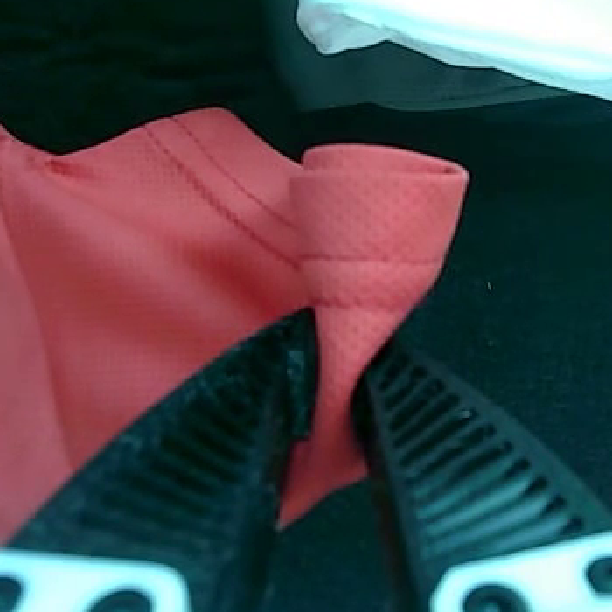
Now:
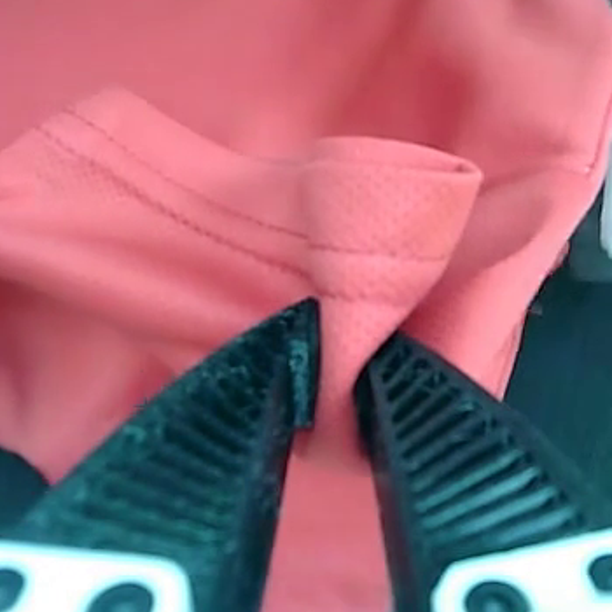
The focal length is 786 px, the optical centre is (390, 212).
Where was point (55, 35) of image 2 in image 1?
out of view
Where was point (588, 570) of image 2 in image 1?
on the gripper
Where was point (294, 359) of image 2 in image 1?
moved
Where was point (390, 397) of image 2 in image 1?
on the gripper
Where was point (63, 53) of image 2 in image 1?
out of view
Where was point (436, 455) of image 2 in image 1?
on the gripper
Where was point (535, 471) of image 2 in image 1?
on the gripper
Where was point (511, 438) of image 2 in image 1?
on the gripper
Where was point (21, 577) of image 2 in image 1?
on the gripper
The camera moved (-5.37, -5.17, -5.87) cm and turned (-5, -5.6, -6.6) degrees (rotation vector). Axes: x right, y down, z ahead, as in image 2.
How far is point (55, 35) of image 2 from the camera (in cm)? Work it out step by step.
In image 1: out of view, so can't triangulate
Depth ≈ 21.1 cm
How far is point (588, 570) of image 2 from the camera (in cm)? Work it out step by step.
In image 1: it moves with the camera, so can't triangulate
Depth ≈ 7.8 cm
